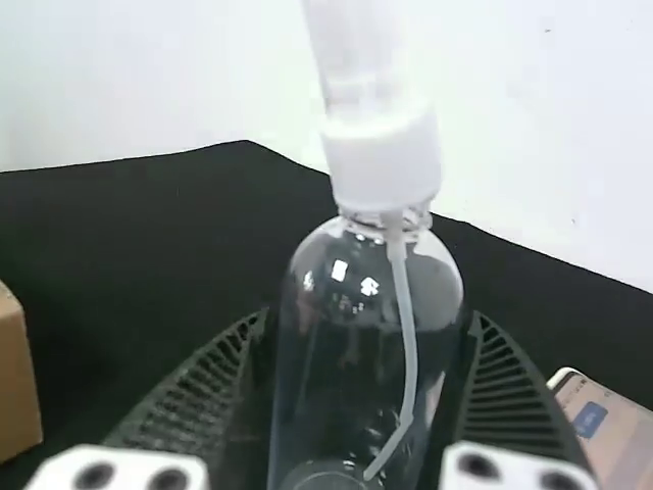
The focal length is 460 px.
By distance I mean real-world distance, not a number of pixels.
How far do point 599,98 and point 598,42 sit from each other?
0.038m

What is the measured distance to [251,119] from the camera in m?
0.505

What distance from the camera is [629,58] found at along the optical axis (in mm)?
317

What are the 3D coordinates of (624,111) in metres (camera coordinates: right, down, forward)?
(0.206, -0.095, 0.328)

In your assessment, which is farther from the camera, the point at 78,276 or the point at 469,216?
the point at 469,216

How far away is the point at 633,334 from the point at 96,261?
316mm

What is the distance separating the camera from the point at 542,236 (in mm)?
381

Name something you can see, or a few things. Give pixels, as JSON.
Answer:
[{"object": "phone", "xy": [602, 413]}, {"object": "bottle", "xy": [358, 307]}]

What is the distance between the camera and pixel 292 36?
0.445 meters

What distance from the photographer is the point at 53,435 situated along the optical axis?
0.163 metres

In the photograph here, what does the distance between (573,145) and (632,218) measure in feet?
0.227

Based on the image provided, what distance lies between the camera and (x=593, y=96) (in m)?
0.336

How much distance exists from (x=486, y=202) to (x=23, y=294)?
1.114ft

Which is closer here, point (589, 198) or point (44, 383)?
point (44, 383)

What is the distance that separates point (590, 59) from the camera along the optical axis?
1.083ft

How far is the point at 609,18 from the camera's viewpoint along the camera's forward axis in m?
0.316

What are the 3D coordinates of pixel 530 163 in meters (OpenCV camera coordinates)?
(0.157, -0.066, 0.374)
